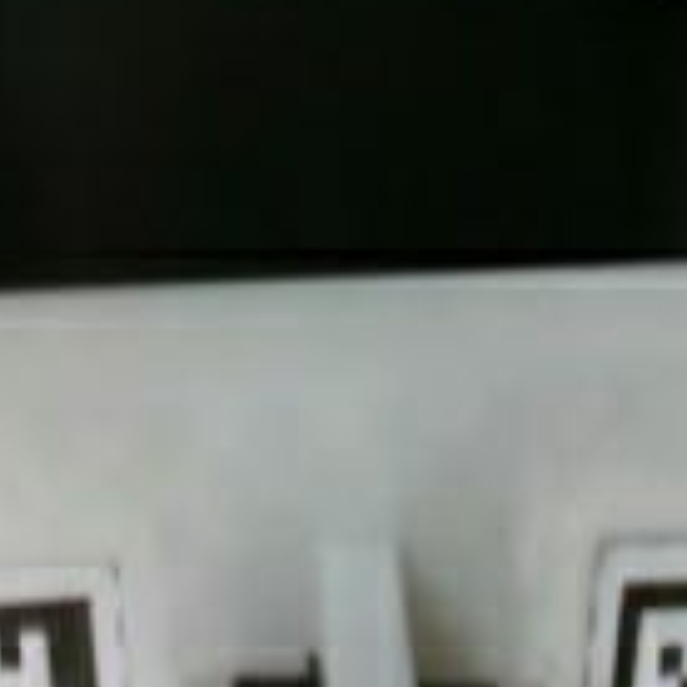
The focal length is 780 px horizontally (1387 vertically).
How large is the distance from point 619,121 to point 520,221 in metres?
0.017

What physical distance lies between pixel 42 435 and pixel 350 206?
5.1 cm

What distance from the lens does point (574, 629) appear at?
4.52 inches

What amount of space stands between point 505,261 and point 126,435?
0.061m

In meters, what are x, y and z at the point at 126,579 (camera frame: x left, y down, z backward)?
(0.030, 0.019, -0.109)

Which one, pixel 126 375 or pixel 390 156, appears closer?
pixel 126 375

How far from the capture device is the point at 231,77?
12.0 centimetres

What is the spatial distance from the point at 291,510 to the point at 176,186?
0.037m

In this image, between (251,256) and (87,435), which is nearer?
(87,435)

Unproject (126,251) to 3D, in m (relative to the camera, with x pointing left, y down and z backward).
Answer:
(0.035, -0.008, -0.126)

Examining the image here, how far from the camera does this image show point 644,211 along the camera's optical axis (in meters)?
0.126

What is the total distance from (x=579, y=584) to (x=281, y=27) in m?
0.063

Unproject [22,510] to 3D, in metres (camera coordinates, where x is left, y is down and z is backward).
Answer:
(0.044, 0.013, -0.106)

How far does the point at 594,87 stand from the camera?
0.122m

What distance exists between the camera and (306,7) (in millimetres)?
118

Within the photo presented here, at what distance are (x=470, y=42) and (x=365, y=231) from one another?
2.3 centimetres

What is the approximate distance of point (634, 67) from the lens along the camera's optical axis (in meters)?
0.121

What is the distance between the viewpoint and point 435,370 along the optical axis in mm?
105

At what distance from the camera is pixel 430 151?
0.406ft

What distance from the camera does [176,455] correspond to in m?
0.105
